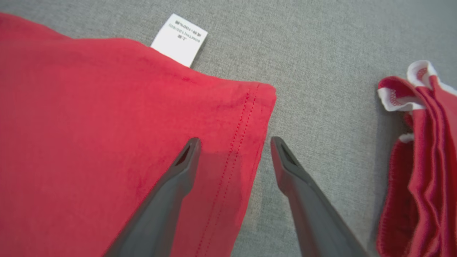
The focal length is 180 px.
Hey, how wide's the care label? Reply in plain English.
To fit around the care label, the fingers should spread 26 mm.
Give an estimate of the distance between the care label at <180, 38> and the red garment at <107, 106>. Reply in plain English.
Straight-line distance, the care label at <180, 38> to the red garment at <107, 106>: 62 mm.
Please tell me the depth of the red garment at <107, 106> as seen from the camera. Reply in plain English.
In camera coordinates, the red garment at <107, 106> has a depth of 103 mm.
